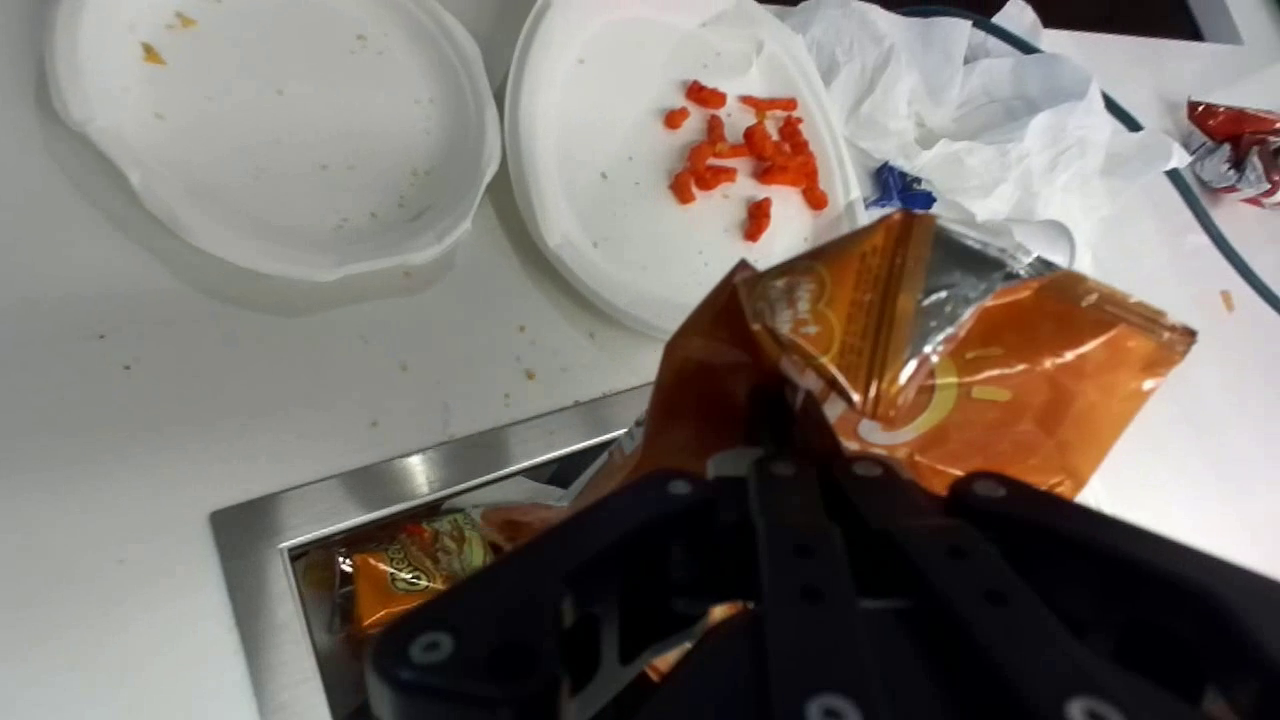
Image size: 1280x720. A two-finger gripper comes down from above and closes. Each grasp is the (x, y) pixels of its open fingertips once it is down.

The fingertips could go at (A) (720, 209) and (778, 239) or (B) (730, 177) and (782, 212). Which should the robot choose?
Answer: A

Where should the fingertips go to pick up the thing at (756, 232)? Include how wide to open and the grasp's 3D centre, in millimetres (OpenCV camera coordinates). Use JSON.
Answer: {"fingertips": [[726, 211], [773, 237]], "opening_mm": 32, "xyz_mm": [55, -72, 382]}

